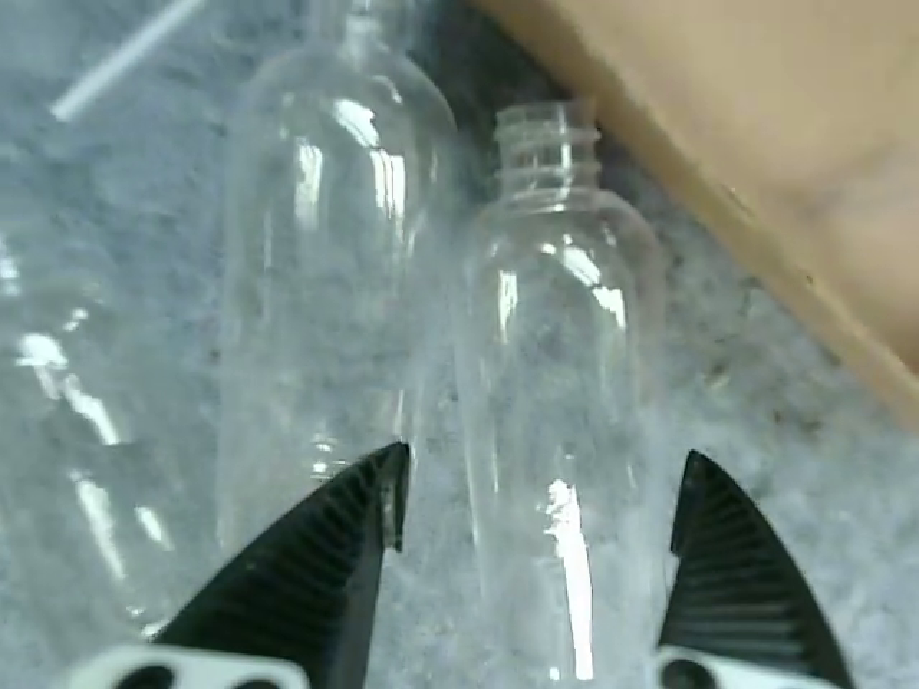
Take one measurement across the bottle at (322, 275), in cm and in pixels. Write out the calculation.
Physical size ≈ 4.8 cm
Opposite edges: (226, 269), (440, 283)
Size in pixels = sqrt((440 - 226)^2 + (283 - 269)^2) = 214 px
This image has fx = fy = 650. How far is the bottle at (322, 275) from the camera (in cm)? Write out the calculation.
Depth = focal length * physical size / size in pixels = 650 * 4.8 / 214 = 14.6 cm
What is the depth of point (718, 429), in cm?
15.7
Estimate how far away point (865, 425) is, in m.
0.16
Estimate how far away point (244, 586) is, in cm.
8.7
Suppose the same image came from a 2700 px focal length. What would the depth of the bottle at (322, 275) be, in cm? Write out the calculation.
Depth = focal length * physical size / size in pixels = 2700 * 4.8 / 214 = 60.6 cm
